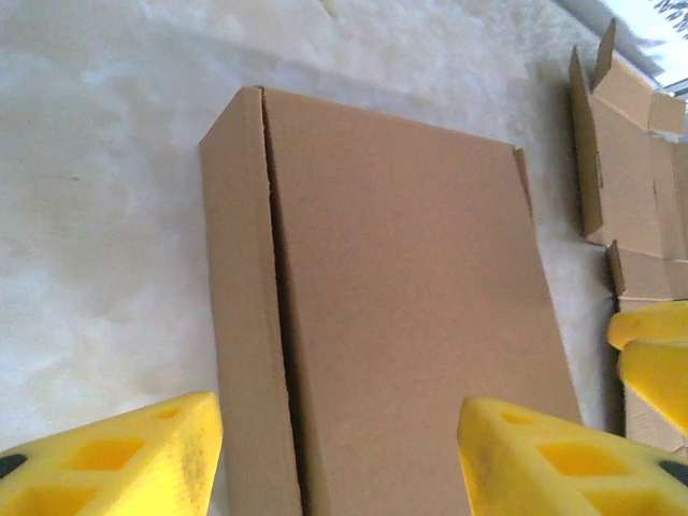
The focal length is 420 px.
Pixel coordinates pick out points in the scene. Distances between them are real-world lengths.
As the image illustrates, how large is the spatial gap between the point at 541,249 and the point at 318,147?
0.242 m

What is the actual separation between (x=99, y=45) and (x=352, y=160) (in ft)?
0.332

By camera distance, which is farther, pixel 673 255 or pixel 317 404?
pixel 673 255

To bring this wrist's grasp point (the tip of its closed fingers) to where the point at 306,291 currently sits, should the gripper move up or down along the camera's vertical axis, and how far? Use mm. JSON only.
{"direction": "up", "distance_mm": 25}

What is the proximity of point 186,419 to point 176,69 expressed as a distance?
145mm

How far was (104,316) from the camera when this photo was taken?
14.3 cm

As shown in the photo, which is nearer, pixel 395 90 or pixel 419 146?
pixel 419 146

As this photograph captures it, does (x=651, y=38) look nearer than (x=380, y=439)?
No

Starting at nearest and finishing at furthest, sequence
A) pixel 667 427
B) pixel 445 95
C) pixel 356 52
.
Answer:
pixel 356 52 < pixel 445 95 < pixel 667 427

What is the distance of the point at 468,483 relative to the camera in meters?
0.089

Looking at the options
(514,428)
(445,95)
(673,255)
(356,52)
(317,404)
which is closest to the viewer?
(514,428)

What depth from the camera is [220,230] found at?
0.154m

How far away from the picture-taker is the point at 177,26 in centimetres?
17.0

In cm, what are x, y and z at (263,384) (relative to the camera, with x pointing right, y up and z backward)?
(-2.3, -3.8, -13.1)

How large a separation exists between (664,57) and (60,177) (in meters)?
0.710

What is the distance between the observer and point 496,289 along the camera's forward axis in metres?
0.180

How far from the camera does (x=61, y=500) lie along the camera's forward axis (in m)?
0.060

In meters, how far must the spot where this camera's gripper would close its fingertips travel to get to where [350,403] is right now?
0.035

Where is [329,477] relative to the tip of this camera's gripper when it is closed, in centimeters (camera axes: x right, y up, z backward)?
(-0.3, -2.6, -2.4)

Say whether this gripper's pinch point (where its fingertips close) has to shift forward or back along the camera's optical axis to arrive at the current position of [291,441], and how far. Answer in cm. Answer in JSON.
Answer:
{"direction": "forward", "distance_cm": 3.0}

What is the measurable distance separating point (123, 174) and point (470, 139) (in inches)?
5.75

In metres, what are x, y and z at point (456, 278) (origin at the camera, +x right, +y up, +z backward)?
(0.047, -0.007, -0.167)

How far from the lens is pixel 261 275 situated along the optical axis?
0.421 feet

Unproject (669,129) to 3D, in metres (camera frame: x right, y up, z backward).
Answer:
(0.394, 0.157, -0.496)

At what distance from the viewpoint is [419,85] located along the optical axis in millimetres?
257

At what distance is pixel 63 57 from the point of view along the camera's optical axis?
14.5cm

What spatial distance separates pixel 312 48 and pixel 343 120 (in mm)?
83
